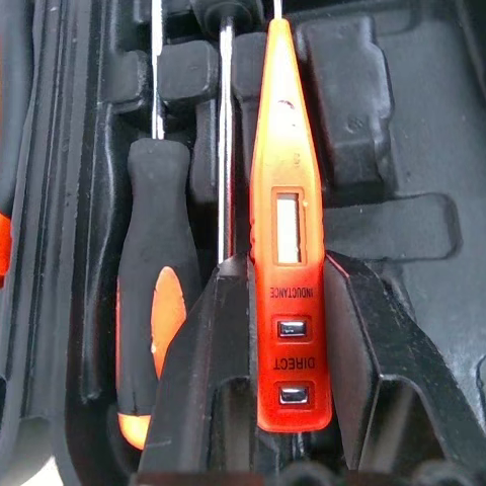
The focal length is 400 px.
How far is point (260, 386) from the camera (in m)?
0.09
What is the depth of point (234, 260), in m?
0.09
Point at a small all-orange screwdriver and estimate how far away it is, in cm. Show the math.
Pixel: (288, 248)
Edges: (251, 217), (322, 214)
Span in the image = √((322 − 251)² + (217 − 214)²) = 71 px
True span ≈ 1.6 cm
Depth = focal length × true span ÷ span in the image = 400 × 1.6 ÷ 71 = 9.0 cm
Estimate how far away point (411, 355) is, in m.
0.06
